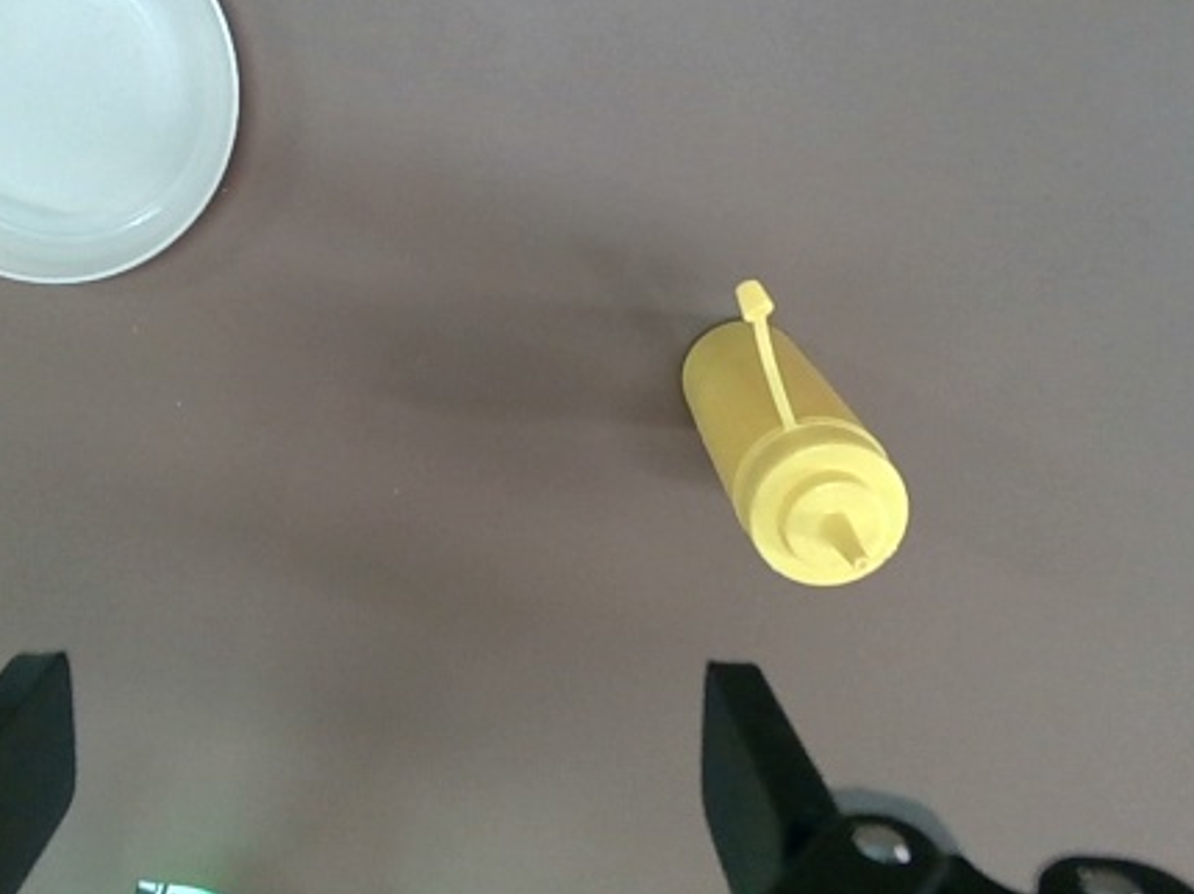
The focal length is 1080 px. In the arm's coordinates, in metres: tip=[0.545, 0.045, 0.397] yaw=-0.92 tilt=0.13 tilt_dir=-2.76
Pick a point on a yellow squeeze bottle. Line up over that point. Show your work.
Yellow squeeze bottle: pixel (814, 492)
Spot straight below the gripper: (464, 227)
Offset right in the picture ≈ 0.135 m
Offset up in the picture ≈ -0.072 m
Picture right, in the arm's axes = (cos(yaw), sin(yaw)) = (cos(-0.92), sin(-0.92)) = (0.606, -0.796)
Picture up, in the arm's axes = (-sin(yaw), cos(yaw)) = (0.796, 0.606)
Move = offset right × picture right + offset up × picture up = 0.135 × (0.606, -0.796) + (-0.072) × (0.796, 0.606) = (0.024, -0.151) m
New position = tip + move = (0.545, 0.045) + (0.024, -0.151) = (0.569, -0.106) m
Length of the move = √(0.024² + (-0.151)²) = 0.153 m
Already lined up (within 0.02 m)? 0.153 ≥ 0.02, so no
